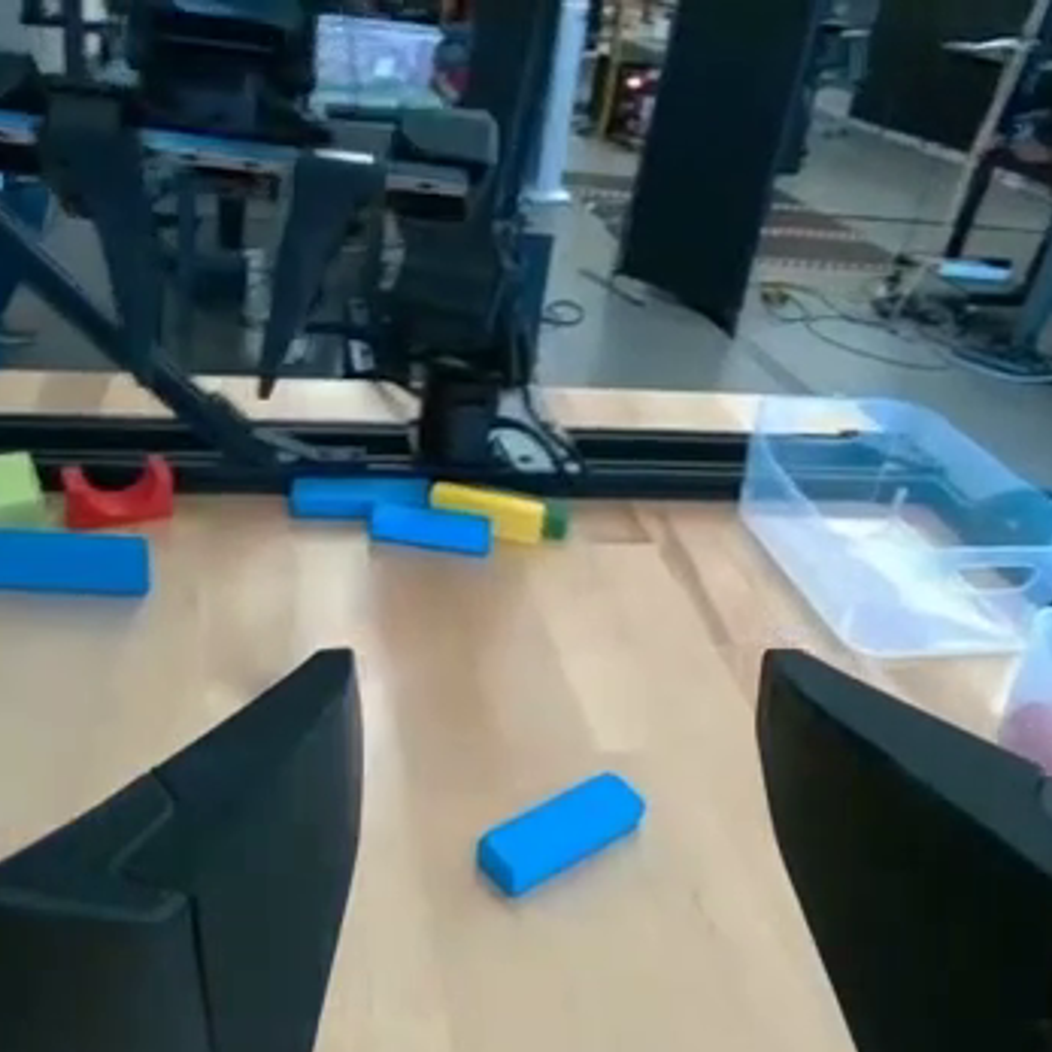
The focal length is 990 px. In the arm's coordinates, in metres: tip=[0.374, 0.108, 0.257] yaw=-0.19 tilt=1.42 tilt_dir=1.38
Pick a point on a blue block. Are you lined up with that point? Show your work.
Blue block: pixel (589, 817)
Going straight down, the gripper lands: below the picture
Offset right in the picture ≈ 0.061 m
Offset up in the picture ≈ 0.229 m
Picture right, in the arm's axes = (cos(yaw), sin(yaw)) = (cos(-0.19), sin(-0.19)) = (0.982, -0.189)
Picture up, in the arm's axes = (-sin(yaw), cos(yaw)) = (0.189, 0.982)
Move = offset right * picture right + offset up * picture up = 0.061 * (0.982, -0.189) + 0.229 * (0.189, 0.982) = (0.103, 0.213) m
Goal = tip + move = (0.374, 0.108) + (0.103, 0.213) = (0.477, 0.321) m
Length of the move = sqrt(0.103^2 + 0.213^2) = 0.237 m
Lined up (within 0.02 m)? 0.237 >= 0.02, so no
